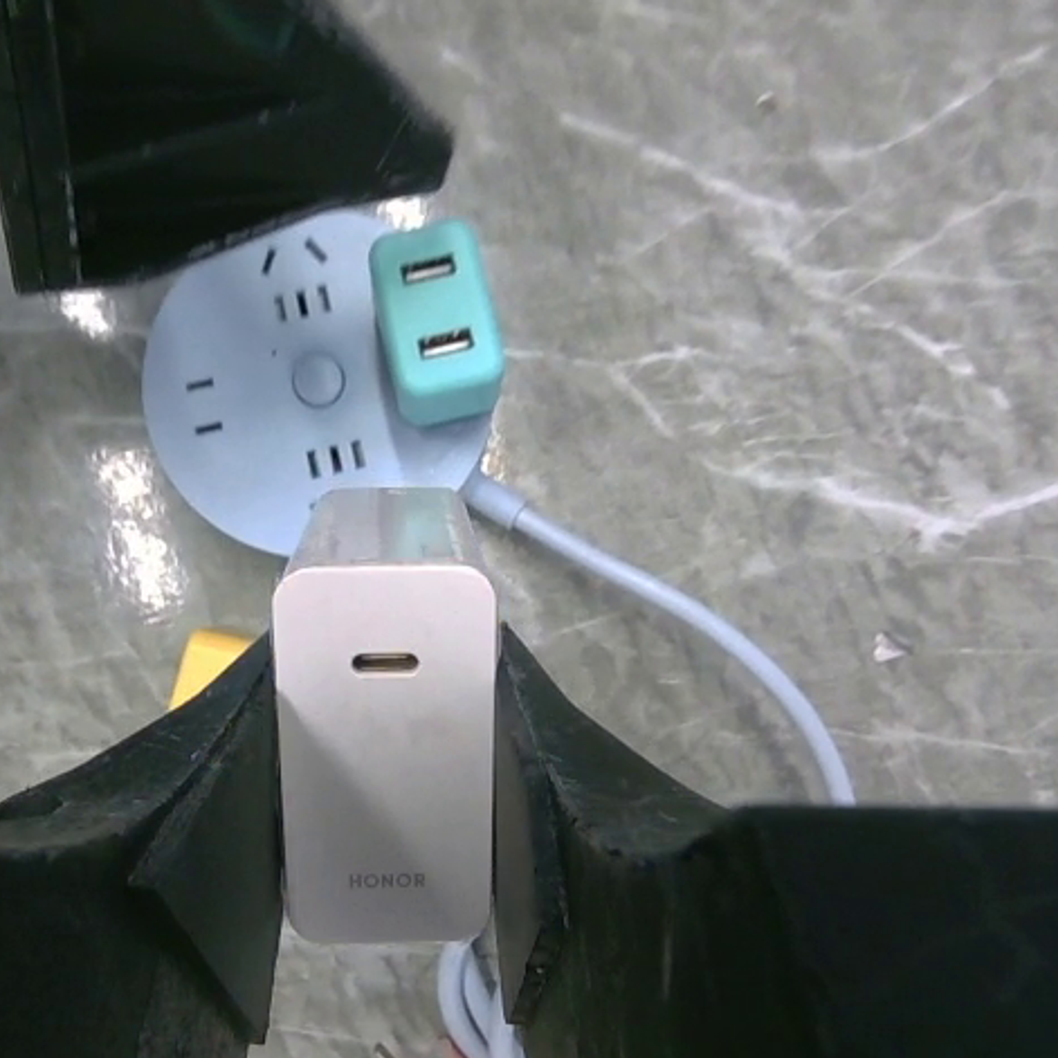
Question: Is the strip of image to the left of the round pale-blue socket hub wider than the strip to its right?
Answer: No

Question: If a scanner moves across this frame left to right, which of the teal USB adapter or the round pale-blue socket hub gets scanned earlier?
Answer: The round pale-blue socket hub

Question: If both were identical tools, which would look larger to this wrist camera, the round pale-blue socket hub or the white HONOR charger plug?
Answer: The white HONOR charger plug

